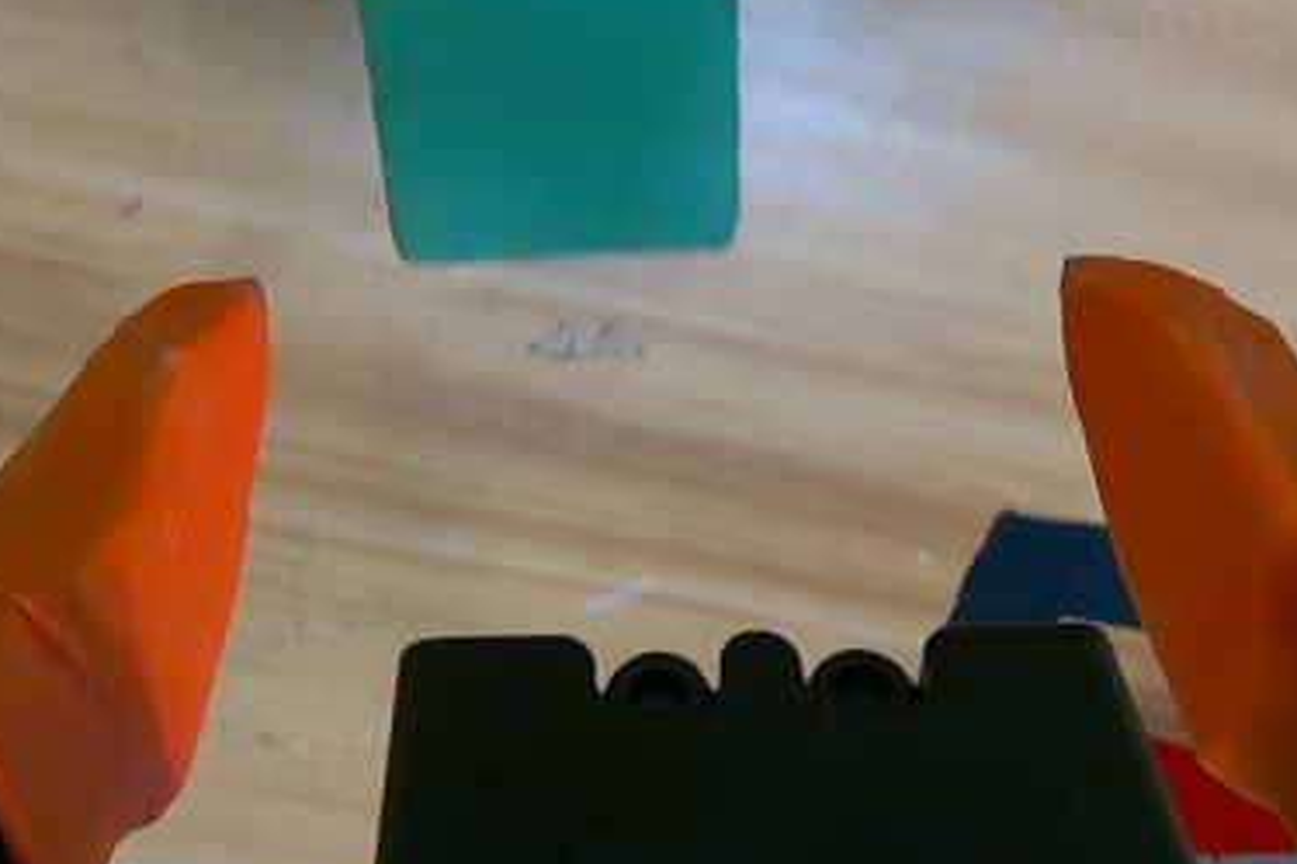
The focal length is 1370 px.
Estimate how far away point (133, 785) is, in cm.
10.0
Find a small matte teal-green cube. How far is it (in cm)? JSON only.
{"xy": [549, 43], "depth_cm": 14.7}
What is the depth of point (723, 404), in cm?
22.0
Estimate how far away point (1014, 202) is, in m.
0.203
